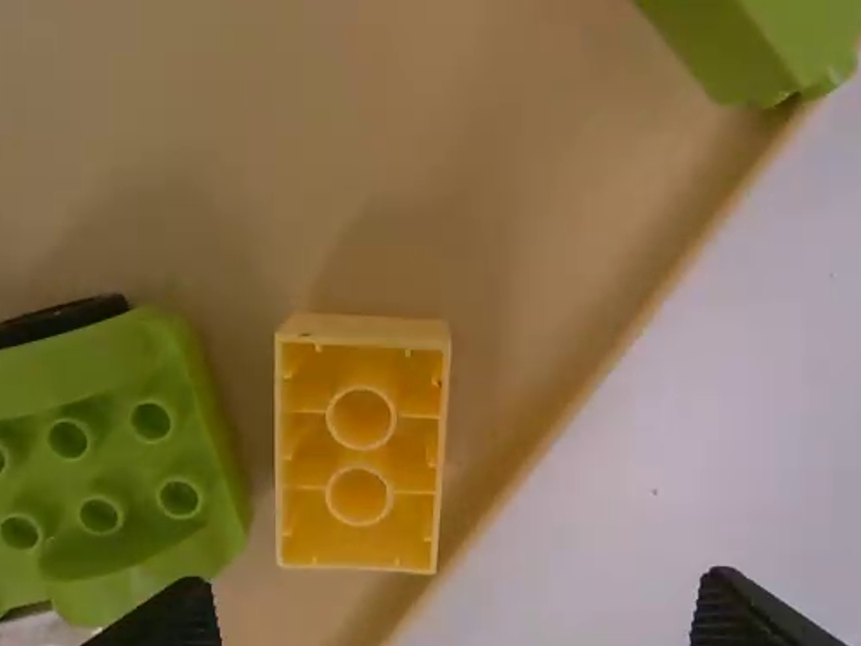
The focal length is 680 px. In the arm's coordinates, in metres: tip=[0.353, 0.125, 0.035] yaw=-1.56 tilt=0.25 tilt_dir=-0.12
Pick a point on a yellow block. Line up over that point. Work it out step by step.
Yellow block: at (359, 444)
Where the gripper would land: (452, 491)
Offset right in the image: about -0.018 m
Offset up in the image: about 0.011 m
Image right, in the arm's axes = (cos(yaw), sin(yaw)) = (cos(-1.56), sin(-1.56)) = (0.011, -1.000)
Image up, in the arm's axes = (-sin(yaw), cos(yaw)) = (1.000, 0.011)
Move = offset right * image right + offset up * image up = -0.018 * (0.011, -1.000) + 0.011 * (1.000, 0.011) = (0.011, 0.018) m
Goal = tip + move = (0.353, 0.125) + (0.011, 0.018) = (0.364, 0.143) m
Length of the move = sqrt(0.011^2 + 0.018^2) = 0.021 m
Lined up before the move (within 0.02 m)? 0.021 >= 0.02, so no
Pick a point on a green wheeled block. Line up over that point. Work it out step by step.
Green wheeled block: at (70, 463)
Where the gripper would land: (452, 491)
Offset right in the image: about -0.073 m
Offset up in the image: about 0.008 m
Image right, in the arm's axes = (cos(yaw), sin(yaw)) = (cos(-1.56), sin(-1.56)) = (0.011, -1.000)
Image up, in the arm's axes = (-sin(yaw), cos(yaw)) = (1.000, 0.011)
Move = offset right * image right + offset up * image up = -0.073 * (0.011, -1.000) + 0.008 * (1.000, 0.011) = (0.007, 0.073) m
Goal = tip + move = (0.353, 0.125) + (0.007, 0.073) = (0.360, 0.198) m
Length of the move = sqrt(0.007^2 + 0.073^2) = 0.073 m
Lined up before the move (within 0.02 m)? 0.073 >= 0.02, so no
